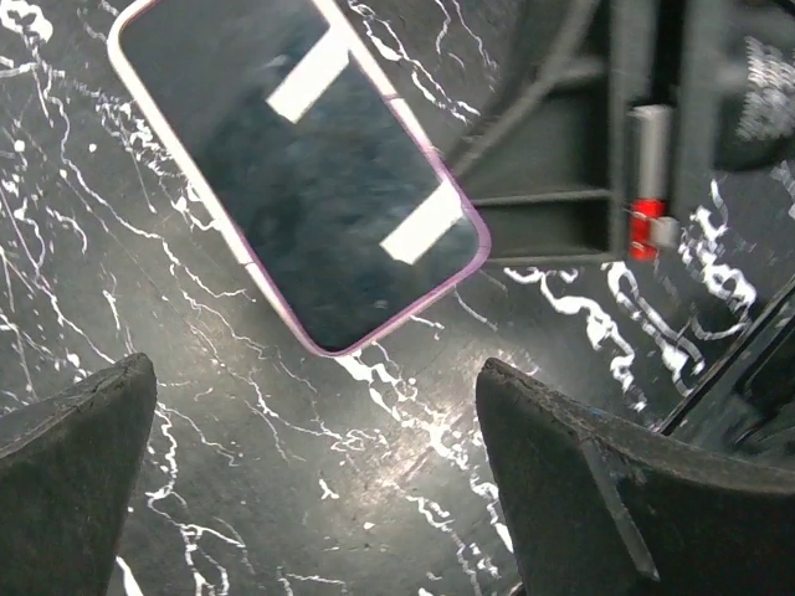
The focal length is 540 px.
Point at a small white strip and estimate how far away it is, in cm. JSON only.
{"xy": [323, 62], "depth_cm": 18.5}
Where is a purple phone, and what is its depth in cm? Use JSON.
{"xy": [287, 127], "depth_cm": 18.6}
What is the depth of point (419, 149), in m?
0.18
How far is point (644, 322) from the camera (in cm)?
38.9
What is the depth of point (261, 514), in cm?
34.0
